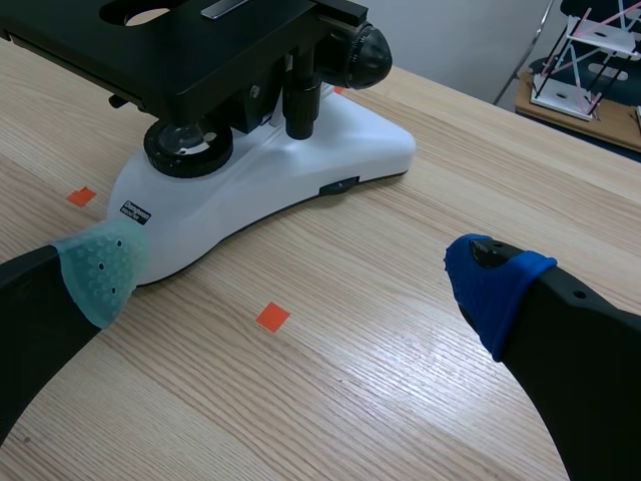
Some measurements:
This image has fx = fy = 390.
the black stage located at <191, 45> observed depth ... 19 cm
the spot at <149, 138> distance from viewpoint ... 29 cm
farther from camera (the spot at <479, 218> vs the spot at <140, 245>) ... the spot at <479, 218>
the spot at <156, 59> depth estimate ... 18 cm
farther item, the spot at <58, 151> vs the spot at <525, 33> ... the spot at <525, 33>
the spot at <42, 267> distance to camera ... 8 cm
